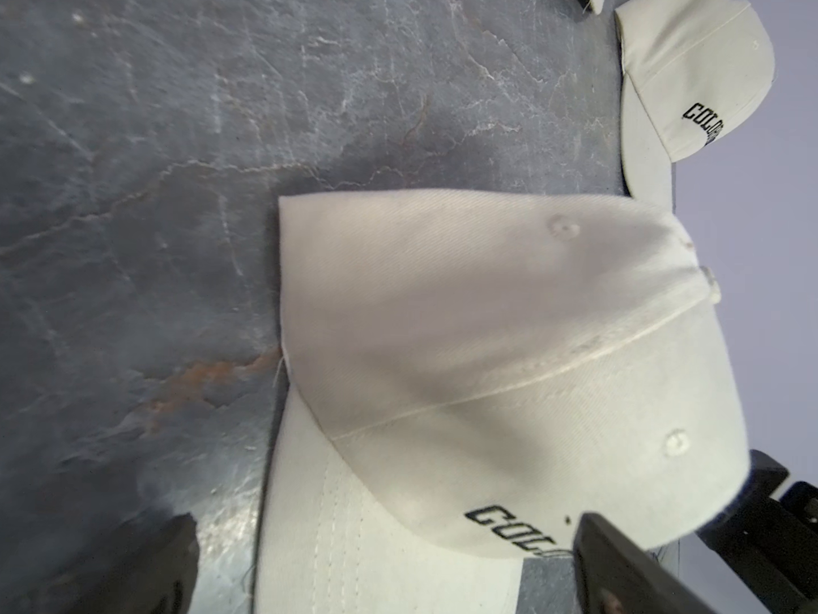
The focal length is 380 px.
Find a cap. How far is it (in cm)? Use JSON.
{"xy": [698, 63], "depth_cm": 34.7}
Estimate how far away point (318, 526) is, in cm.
12.4
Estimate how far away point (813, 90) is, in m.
0.480
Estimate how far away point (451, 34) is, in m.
0.181
